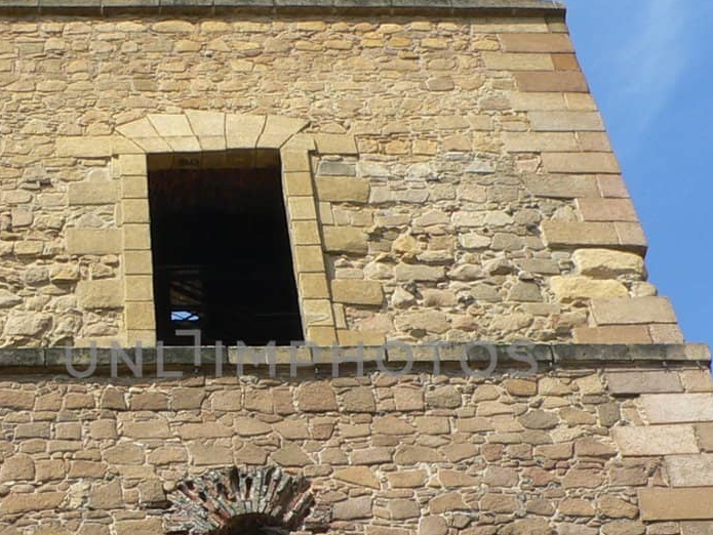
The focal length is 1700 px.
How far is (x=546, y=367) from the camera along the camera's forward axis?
826 centimetres

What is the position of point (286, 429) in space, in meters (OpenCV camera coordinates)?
(-0.32, 0.75, 7.81)

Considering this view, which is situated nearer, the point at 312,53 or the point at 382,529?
the point at 382,529

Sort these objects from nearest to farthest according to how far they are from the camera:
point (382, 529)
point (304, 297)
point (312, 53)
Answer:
1. point (382, 529)
2. point (304, 297)
3. point (312, 53)

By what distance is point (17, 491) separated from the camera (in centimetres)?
738

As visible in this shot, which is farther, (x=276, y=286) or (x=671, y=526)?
(x=276, y=286)

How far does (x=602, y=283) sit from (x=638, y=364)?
0.69 metres

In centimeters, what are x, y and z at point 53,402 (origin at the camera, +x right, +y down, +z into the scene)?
(-140, 62, 784)

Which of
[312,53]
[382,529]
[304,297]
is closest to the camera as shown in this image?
[382,529]

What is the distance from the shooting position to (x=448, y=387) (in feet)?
26.6

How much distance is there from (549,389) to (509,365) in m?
0.24

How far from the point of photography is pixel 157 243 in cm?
1038

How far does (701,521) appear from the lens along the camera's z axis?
24.8 feet

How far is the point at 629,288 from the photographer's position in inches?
349

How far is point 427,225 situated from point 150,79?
209 cm

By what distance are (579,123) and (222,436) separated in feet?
10.9

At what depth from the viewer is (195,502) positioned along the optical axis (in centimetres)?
739

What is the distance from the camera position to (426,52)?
1050 centimetres

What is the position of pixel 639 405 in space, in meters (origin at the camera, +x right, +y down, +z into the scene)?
(1.34, 0.66, 8.12)

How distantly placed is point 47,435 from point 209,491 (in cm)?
82

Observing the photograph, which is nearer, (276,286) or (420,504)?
(420,504)

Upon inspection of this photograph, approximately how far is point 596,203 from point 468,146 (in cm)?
83

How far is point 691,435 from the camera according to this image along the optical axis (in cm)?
798
